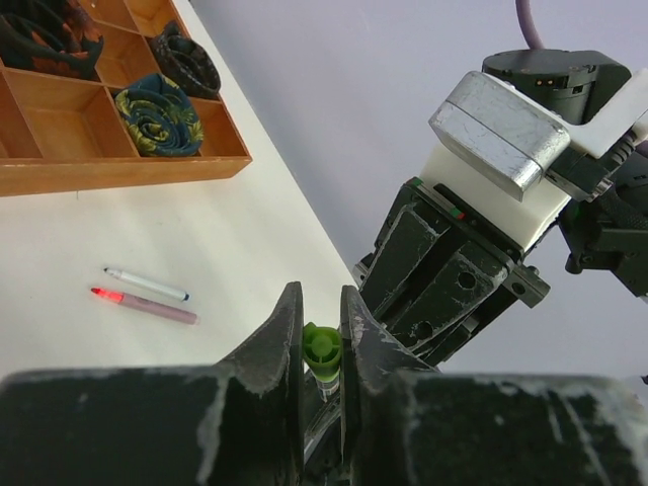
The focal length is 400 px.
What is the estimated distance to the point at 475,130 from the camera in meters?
0.129

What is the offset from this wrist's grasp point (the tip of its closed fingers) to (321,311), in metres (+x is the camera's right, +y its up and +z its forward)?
(-0.010, -0.082, 0.430)

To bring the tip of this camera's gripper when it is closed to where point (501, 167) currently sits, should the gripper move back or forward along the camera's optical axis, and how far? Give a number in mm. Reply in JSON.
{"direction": "back", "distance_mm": 24}

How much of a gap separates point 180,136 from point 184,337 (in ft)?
0.721

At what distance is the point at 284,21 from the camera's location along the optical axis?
0.677 m

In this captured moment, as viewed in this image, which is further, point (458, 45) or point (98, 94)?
point (458, 45)

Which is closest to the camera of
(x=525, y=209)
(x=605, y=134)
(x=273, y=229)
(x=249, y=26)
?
(x=605, y=134)

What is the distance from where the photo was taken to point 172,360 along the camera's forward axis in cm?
36.6

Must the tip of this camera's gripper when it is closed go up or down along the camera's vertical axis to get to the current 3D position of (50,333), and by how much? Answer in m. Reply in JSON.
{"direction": "down", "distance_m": 0.051}

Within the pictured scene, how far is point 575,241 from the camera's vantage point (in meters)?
0.237

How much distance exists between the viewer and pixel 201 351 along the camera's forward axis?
15.55 inches

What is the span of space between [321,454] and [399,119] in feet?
1.634

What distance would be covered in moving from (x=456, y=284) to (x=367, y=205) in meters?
0.549

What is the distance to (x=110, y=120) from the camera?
15.07 inches

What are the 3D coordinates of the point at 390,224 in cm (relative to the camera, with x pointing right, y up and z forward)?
(2.9, 0.9, 18.9)

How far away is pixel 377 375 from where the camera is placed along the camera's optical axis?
7.0cm

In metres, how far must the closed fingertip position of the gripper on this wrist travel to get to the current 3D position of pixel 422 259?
0.054

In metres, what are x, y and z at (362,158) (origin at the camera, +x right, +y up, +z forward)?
(0.057, 0.146, 0.688)

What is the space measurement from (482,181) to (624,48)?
50.5cm

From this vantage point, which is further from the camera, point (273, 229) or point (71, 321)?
point (273, 229)

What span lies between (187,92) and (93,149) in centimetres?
12.8

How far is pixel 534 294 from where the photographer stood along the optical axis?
0.166 meters

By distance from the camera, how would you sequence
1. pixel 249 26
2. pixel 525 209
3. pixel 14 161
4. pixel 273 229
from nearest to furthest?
1. pixel 525 209
2. pixel 14 161
3. pixel 273 229
4. pixel 249 26

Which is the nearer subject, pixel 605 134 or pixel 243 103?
pixel 605 134

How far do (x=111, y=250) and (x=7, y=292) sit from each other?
9.0 centimetres

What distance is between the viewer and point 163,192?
0.444m

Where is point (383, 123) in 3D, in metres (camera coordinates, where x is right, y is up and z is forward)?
(0.088, 0.198, 0.656)
